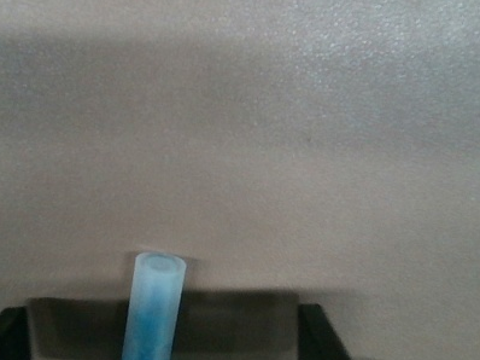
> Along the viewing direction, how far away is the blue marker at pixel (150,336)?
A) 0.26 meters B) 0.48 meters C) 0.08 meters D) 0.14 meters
D
